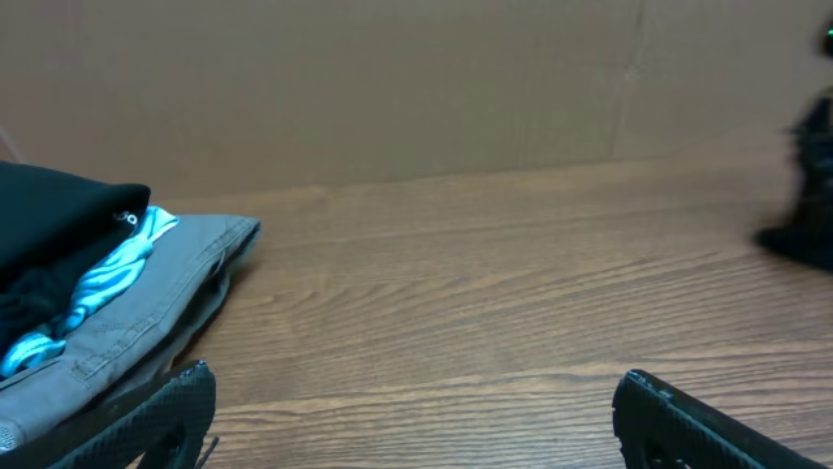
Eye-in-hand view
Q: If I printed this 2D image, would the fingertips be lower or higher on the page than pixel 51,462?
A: higher
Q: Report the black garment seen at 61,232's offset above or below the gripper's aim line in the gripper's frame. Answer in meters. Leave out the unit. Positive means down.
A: 0.051
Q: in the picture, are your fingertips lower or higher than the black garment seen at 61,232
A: lower
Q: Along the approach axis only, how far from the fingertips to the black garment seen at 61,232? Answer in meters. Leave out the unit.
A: 0.185
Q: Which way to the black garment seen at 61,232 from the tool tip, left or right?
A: left
